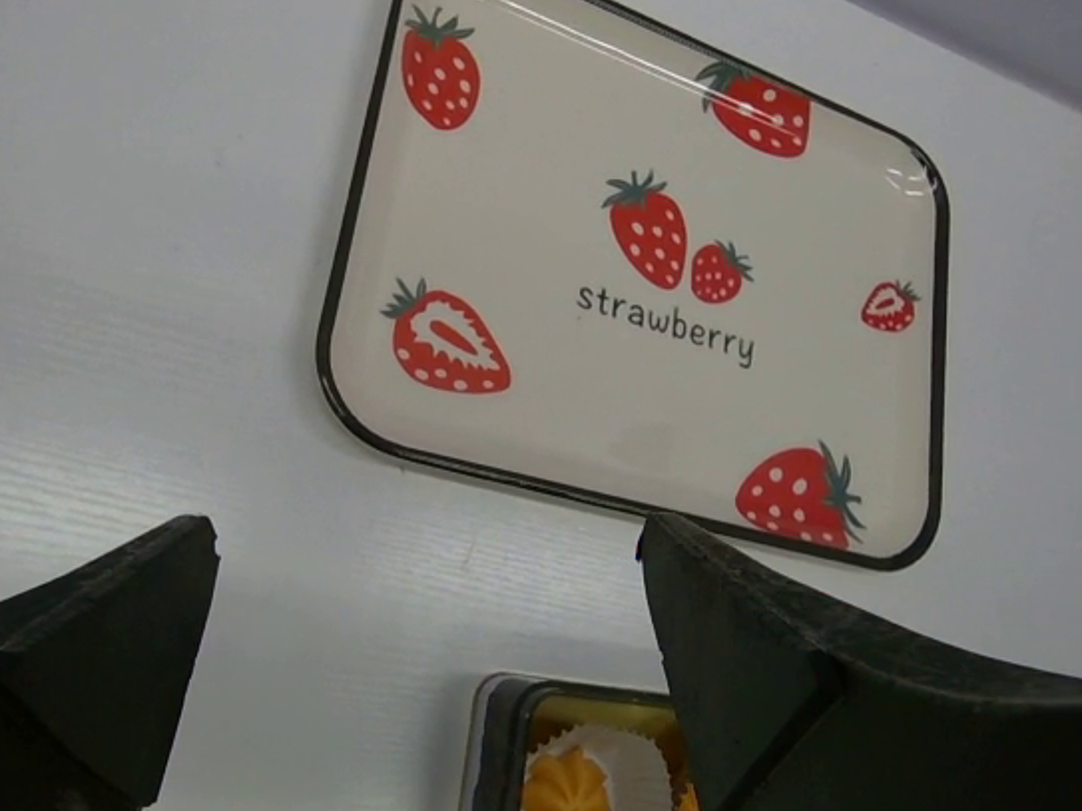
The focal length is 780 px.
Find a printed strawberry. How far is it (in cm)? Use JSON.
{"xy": [445, 347], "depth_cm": 35.9}
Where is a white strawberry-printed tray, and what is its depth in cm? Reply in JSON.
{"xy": [640, 277], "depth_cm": 40.3}
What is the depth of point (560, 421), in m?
0.373
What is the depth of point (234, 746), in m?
0.304
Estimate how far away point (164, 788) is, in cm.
29.4
